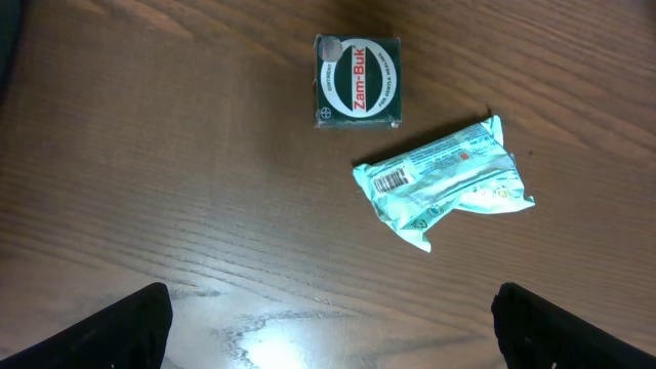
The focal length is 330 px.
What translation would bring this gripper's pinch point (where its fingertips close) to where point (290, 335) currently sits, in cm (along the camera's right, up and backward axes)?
(-3.1, -8.5, -16.7)

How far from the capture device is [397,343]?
0.27 metres

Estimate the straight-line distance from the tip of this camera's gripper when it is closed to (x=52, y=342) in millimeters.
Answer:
61

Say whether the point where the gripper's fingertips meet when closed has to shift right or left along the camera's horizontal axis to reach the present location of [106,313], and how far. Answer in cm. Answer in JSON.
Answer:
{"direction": "left", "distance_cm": 5.0}

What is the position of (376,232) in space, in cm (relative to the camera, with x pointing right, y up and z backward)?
(3.7, -3.8, -26.9)

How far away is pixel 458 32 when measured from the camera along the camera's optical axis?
0.27 m

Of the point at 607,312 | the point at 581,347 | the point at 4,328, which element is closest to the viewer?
the point at 581,347

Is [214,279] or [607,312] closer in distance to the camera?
[214,279]

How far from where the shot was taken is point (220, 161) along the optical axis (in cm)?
25.1

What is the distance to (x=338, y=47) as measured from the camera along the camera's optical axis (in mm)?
235

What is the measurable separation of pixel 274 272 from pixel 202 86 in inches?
5.93

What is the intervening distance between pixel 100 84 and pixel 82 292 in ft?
0.50

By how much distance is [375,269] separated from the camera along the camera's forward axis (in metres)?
0.27

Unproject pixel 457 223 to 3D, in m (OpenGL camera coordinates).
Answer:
(0.106, -0.032, -0.279)

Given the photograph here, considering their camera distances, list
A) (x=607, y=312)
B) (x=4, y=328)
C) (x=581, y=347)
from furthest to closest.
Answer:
(x=607, y=312), (x=4, y=328), (x=581, y=347)

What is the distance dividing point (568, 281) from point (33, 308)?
1.408ft

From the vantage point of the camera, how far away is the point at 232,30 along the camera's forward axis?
249 millimetres

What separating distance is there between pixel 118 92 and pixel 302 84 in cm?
13.4

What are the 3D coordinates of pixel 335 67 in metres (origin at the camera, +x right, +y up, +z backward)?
(0.003, 0.084, -0.236)

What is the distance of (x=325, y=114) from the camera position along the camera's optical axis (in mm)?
236

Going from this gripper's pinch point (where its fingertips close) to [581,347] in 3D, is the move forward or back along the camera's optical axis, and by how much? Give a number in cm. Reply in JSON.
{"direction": "back", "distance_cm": 3.2}

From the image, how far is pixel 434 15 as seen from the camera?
0.27m

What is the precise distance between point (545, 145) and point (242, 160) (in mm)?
257

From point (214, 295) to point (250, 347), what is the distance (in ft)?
0.16

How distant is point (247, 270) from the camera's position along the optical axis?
0.839 feet
